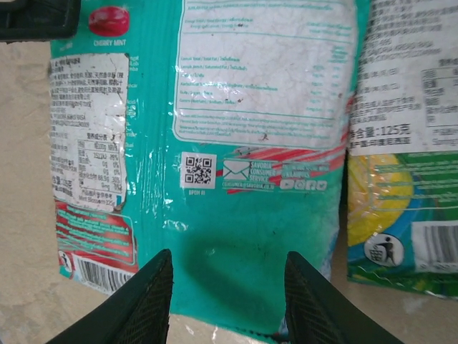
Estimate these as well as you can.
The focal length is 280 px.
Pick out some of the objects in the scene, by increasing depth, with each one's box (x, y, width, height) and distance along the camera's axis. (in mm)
black plastic object: [285, 252, 117, 92], 66 mm
black plastic object: [47, 250, 126, 94], 67 mm
green yellow plastic packet: [349, 0, 109, 297], 92 mm
teal candy bag: [50, 0, 319, 334], 93 mm
black plastic object: [0, 0, 82, 42], 98 mm

